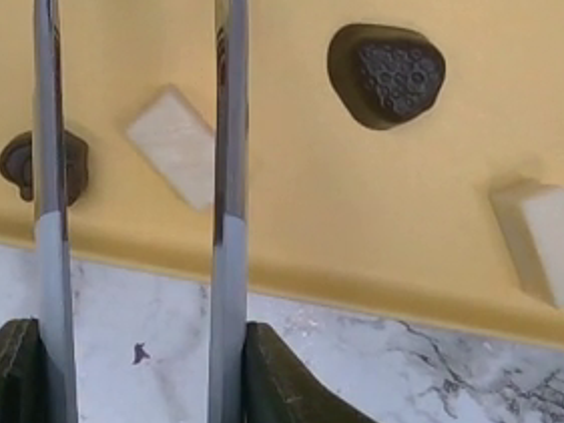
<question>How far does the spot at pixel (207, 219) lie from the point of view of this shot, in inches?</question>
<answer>about 9.8in</answer>
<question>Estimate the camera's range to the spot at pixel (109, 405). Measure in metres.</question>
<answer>about 0.260m</answer>
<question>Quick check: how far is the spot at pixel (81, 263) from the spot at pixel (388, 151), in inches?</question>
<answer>about 4.1in</answer>
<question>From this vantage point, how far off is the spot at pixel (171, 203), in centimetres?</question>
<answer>about 24.6cm</answer>
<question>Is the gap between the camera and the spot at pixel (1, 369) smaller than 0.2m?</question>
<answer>yes</answer>
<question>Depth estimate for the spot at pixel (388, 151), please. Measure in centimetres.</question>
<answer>about 25.2cm</answer>
